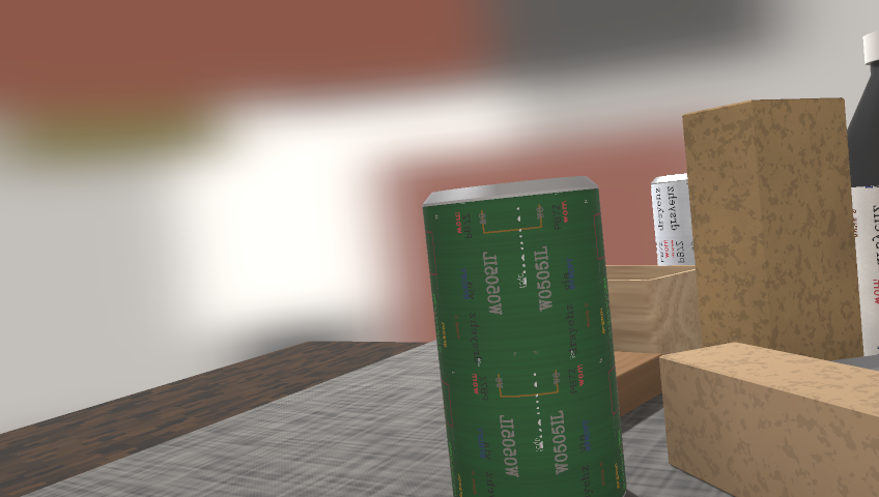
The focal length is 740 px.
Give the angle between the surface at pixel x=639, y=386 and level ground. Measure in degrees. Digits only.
90
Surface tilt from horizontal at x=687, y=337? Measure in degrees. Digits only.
90
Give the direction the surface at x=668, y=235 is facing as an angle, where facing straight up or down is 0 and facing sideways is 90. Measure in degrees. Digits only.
90
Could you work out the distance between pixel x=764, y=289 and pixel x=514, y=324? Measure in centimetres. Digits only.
12.8
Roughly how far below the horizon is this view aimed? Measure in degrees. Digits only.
3
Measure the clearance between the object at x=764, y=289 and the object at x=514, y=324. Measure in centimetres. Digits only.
7.3
